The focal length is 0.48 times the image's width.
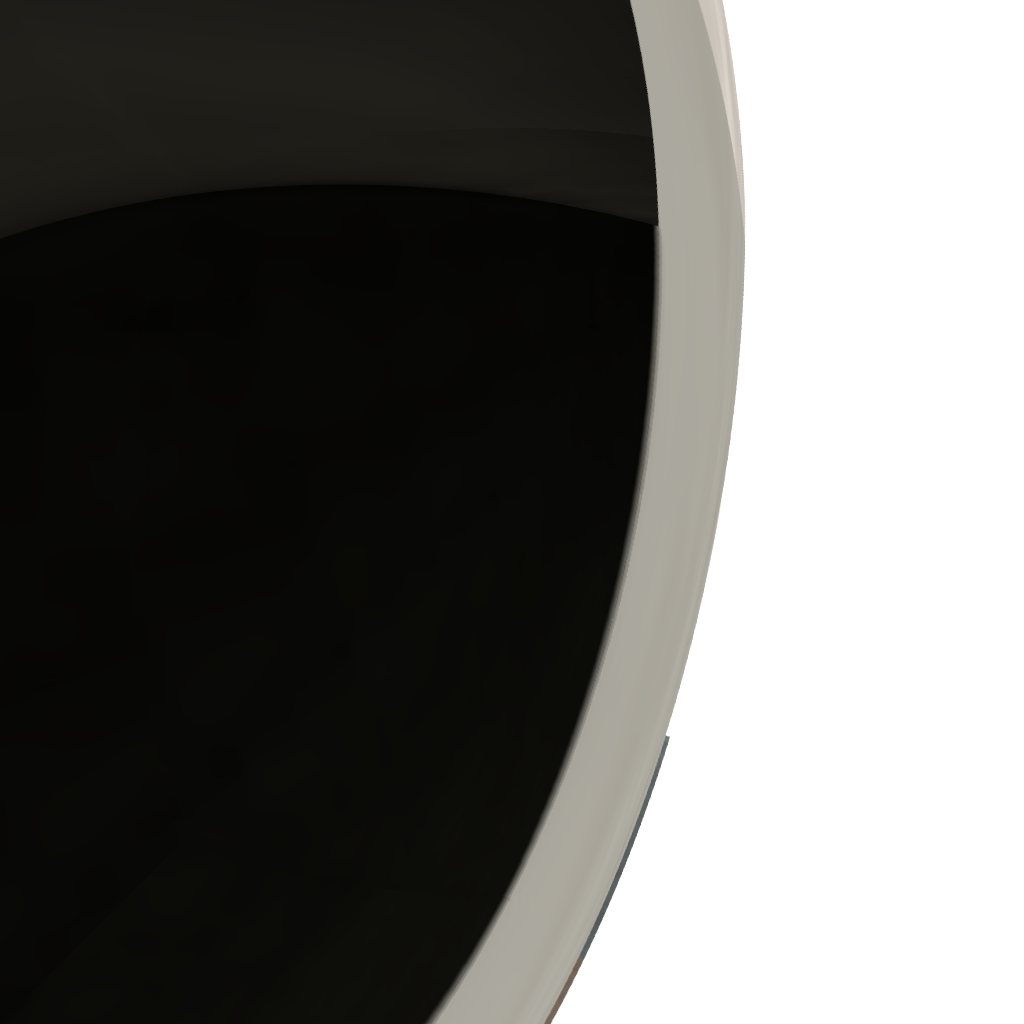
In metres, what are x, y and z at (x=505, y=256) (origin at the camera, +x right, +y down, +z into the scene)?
(-0.003, -0.136, 0.236)

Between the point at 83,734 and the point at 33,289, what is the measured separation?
0.108 metres

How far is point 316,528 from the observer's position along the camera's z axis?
158 mm

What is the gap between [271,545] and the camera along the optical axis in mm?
141

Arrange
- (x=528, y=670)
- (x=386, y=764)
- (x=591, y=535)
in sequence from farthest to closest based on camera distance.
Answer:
(x=591, y=535) > (x=528, y=670) > (x=386, y=764)

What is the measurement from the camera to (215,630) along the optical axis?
0.408 ft

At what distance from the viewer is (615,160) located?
0.420 ft

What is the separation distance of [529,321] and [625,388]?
271 mm

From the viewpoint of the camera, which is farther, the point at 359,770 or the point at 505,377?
the point at 505,377

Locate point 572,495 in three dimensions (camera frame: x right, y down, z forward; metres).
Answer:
(0.051, -0.014, 0.410)

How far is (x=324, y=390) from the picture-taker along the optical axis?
0.150 meters

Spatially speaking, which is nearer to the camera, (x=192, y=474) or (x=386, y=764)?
(x=192, y=474)

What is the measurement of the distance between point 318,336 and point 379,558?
0.300 ft

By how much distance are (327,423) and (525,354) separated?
158 millimetres

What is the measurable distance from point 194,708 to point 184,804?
0.119 feet

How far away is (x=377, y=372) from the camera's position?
0.562 feet

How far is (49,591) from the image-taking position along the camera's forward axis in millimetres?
76

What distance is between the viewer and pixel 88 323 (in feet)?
0.246

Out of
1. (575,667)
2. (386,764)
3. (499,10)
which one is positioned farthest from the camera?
(575,667)

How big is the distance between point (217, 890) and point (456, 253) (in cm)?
28.3

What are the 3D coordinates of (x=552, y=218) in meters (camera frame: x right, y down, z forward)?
(0.026, -0.191, 0.278)

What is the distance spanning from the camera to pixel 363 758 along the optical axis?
0.201 metres

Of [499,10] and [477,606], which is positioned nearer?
[499,10]
